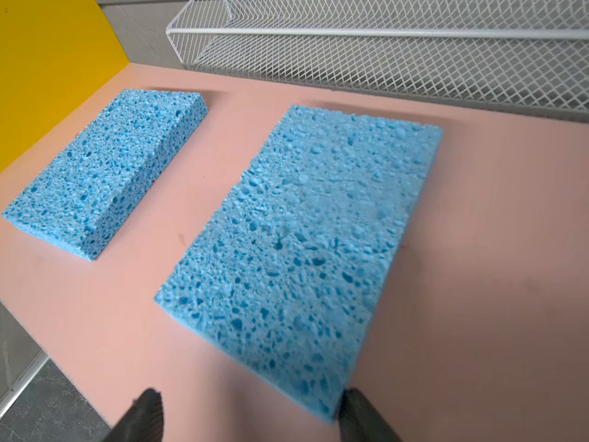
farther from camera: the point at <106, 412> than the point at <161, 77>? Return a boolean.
False
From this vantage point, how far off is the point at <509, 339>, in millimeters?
About 109 millimetres.
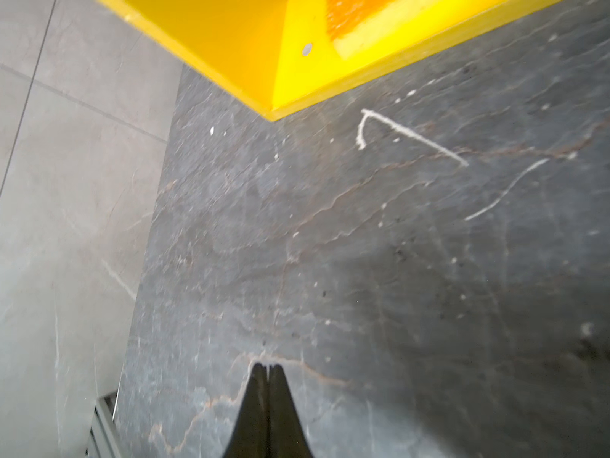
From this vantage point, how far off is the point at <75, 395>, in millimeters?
About 364 millimetres.
